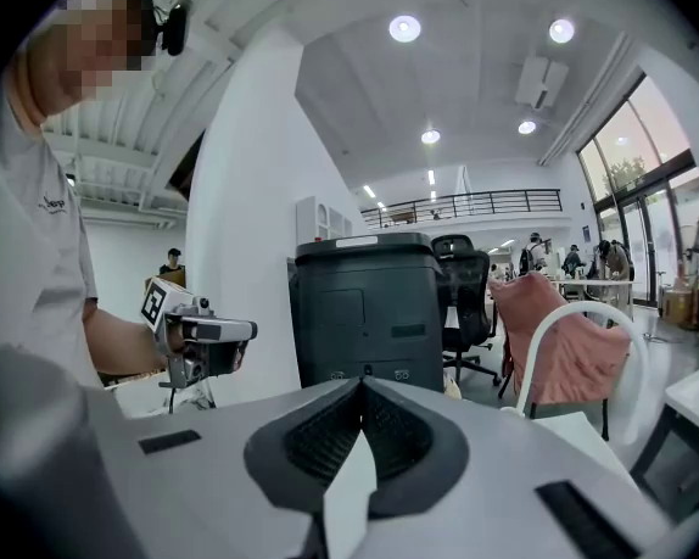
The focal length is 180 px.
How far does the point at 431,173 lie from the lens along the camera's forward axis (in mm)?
5415

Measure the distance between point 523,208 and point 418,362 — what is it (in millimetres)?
6895

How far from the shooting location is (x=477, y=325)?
3.589 ft

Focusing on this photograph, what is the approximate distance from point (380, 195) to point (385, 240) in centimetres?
669.0

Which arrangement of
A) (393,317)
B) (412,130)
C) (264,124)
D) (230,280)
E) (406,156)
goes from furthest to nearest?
(406,156) > (412,130) > (264,124) > (393,317) > (230,280)

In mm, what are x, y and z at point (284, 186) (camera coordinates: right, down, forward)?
(-728, -1018, 1876)

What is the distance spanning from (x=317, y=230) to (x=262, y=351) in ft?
5.359

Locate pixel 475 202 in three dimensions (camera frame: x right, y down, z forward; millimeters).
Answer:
(3991, -2510, 4883)

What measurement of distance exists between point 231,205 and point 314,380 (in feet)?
2.123

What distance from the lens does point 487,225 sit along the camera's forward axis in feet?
14.959

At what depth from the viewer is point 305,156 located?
7.239 feet

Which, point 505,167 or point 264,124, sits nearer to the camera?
point 264,124

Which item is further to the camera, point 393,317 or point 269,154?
point 269,154

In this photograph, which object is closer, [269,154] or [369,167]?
[269,154]

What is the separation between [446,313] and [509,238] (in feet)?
20.312

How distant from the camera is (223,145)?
1.184 metres

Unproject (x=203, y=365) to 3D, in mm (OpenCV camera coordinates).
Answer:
(-225, 129, 228)

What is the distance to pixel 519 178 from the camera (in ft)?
13.648

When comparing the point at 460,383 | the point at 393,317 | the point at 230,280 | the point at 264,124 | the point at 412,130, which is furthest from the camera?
the point at 412,130

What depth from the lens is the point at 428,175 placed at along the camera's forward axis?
5504 mm

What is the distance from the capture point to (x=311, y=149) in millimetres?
2326

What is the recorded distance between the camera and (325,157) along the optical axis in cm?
268.3

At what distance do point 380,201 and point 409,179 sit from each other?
1.349m
